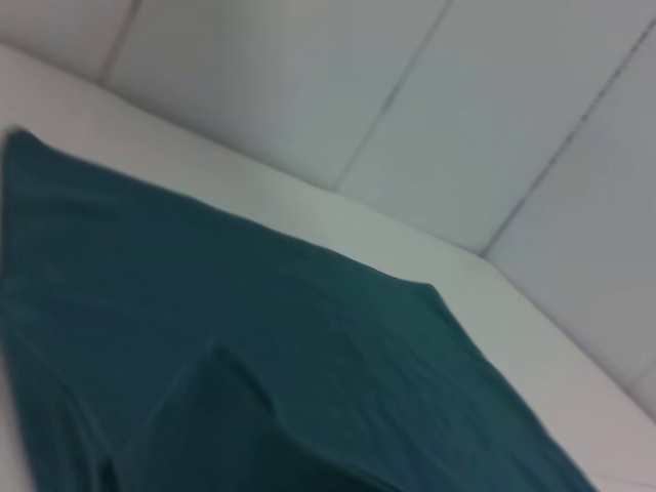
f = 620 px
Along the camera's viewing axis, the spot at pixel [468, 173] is 1.13 m out.
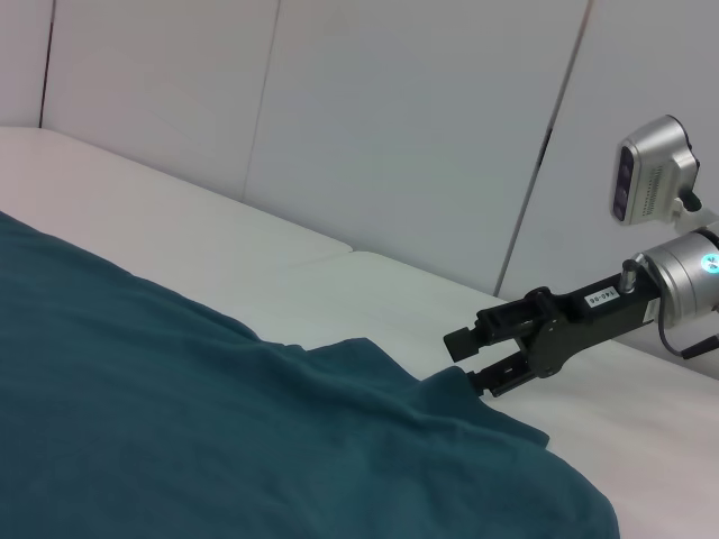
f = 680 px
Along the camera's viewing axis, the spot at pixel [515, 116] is 0.80 m out.
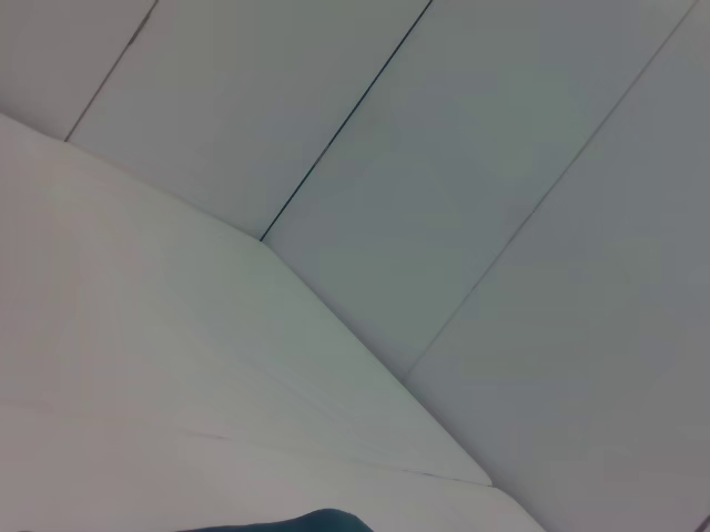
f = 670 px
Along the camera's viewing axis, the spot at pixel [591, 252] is 0.86 m out.
